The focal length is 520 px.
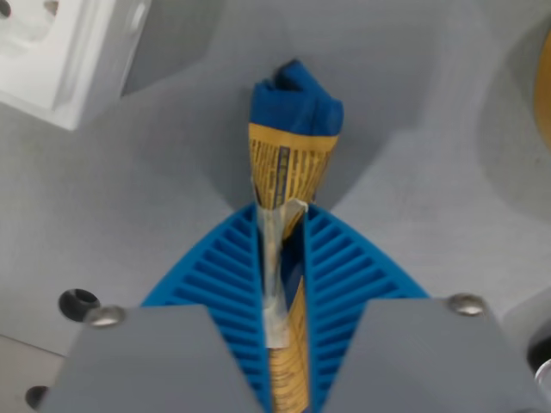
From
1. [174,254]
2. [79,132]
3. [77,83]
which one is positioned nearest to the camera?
[77,83]

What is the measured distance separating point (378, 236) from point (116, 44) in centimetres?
12.1

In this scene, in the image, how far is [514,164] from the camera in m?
0.199

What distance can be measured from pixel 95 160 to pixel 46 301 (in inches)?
2.82

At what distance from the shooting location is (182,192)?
0.203 m

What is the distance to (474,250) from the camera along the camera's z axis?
0.708ft

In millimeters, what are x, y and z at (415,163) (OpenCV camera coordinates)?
(52, -18, 198)

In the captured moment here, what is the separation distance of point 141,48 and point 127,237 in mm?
75

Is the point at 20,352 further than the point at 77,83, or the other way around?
the point at 20,352

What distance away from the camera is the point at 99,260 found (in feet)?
0.711

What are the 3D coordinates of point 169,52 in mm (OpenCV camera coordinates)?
(-37, -54, 179)

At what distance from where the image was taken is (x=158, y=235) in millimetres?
211

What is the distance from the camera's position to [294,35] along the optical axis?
0.177m

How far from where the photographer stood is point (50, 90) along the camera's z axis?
0.138m

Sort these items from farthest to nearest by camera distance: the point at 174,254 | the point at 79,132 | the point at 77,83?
the point at 174,254
the point at 79,132
the point at 77,83

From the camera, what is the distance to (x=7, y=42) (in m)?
0.140

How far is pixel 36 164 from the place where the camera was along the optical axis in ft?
0.648

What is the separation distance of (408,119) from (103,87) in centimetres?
10.5

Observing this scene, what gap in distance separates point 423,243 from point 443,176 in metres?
0.030

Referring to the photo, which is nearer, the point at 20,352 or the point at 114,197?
the point at 114,197

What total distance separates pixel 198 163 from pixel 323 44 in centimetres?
6.3

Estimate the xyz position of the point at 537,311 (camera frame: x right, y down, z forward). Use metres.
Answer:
(0.113, 0.043, 0.230)

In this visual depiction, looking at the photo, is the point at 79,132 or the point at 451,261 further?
the point at 451,261
